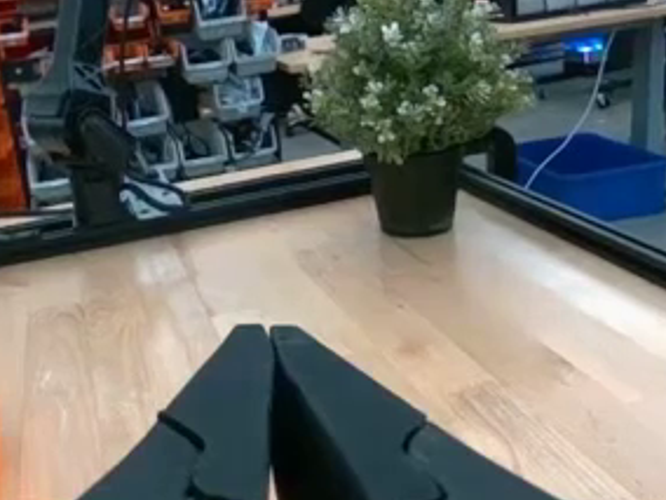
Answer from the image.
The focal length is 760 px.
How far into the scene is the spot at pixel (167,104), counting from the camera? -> The spot at pixel (167,104) sits about 2697 mm away.
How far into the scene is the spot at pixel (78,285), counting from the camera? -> The spot at pixel (78,285) sits about 682 mm away.
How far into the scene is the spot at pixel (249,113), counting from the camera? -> The spot at pixel (249,113) sits about 2779 mm away.
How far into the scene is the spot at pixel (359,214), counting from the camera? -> The spot at pixel (359,214) sits about 817 mm away.
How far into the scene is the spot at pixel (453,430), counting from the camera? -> The spot at pixel (453,430) sits about 453 mm away.
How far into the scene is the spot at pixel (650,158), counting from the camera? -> The spot at pixel (650,158) sits about 3468 mm away.
